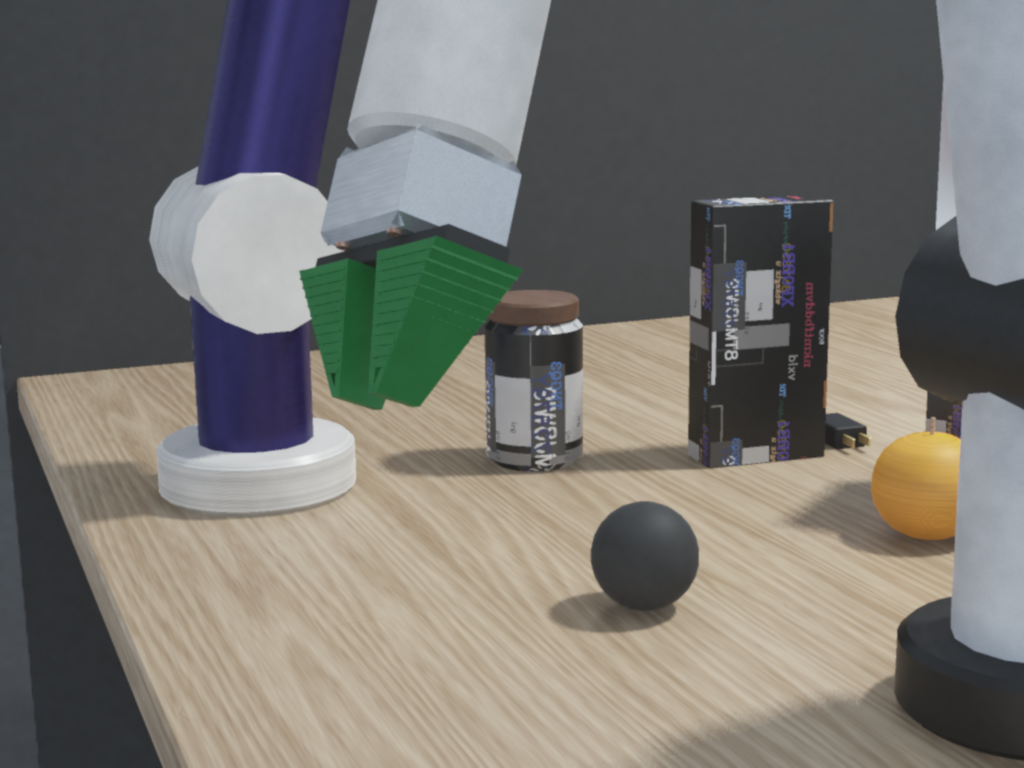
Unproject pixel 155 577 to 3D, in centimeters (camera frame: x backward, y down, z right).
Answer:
(-85.5, 10.9, -20.0)

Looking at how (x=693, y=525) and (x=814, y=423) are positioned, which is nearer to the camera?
(x=693, y=525)

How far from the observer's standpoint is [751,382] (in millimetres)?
1045

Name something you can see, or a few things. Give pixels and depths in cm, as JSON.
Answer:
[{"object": "jar", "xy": [534, 381], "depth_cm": 102.9}, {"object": "plug", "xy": [845, 432], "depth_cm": 109.2}]

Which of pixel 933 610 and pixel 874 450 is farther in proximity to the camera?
pixel 874 450

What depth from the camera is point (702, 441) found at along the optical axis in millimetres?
1056

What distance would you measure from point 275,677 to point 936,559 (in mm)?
384

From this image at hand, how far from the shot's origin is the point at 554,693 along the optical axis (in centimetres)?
69.9

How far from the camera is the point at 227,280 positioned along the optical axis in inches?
36.49

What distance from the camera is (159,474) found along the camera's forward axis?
3.253 feet

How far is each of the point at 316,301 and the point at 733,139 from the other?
3.727ft

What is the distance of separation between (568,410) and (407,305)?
0.589 meters

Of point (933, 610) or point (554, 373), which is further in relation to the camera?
point (554, 373)

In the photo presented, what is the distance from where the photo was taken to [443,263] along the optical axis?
45.5 cm

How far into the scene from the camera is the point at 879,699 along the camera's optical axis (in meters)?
0.688

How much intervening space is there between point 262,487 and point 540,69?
0.675 metres

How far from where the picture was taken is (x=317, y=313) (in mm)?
508

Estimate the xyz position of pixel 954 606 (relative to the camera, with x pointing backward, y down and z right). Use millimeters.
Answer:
(-669, 98, 194)
